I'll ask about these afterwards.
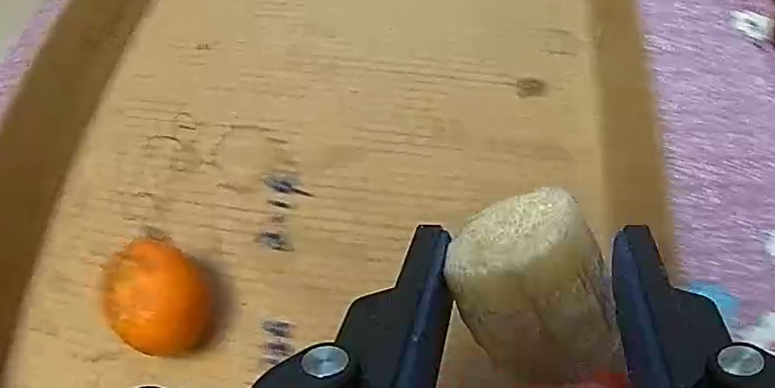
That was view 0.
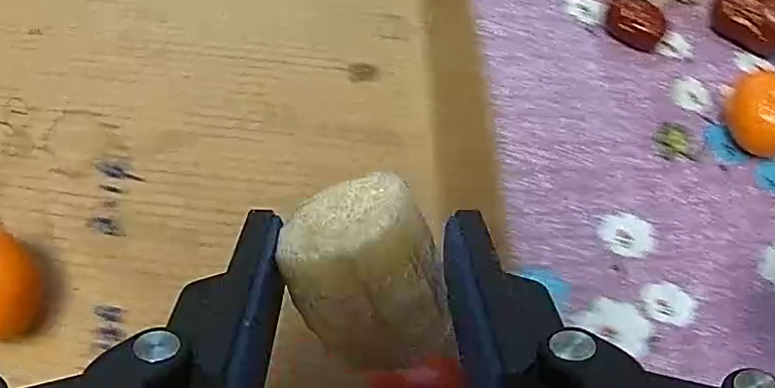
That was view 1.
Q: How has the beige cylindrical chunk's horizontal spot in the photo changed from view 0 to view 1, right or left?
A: Left
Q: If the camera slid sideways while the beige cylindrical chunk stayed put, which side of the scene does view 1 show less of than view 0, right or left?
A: Left
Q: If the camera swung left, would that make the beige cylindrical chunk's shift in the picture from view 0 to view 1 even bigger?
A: No
